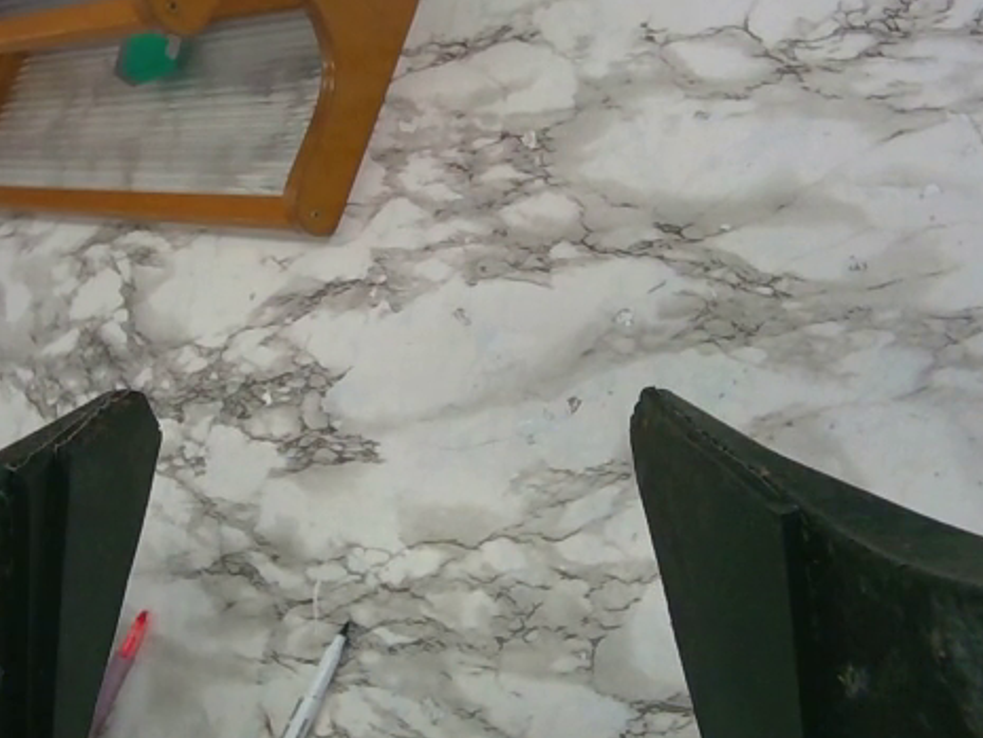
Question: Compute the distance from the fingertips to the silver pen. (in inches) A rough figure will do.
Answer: 11

